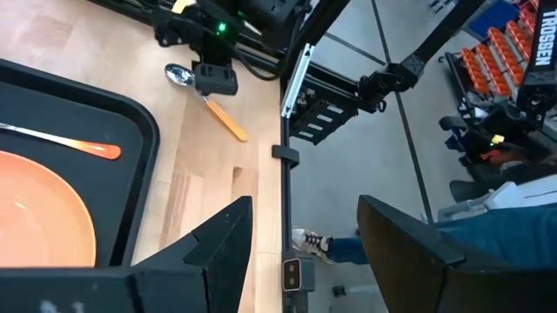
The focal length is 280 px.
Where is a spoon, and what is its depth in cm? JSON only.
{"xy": [180, 75], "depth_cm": 49.9}
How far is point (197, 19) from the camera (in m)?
0.36
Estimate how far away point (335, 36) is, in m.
2.40
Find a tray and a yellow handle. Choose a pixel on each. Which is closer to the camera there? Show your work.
Tray: at (50, 104), depth ≈ 37.5 cm
Yellow handle: at (237, 129), depth ≈ 50.8 cm
Compare the depths: 37.5 < 50.8
Answer: tray
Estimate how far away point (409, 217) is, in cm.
8.1
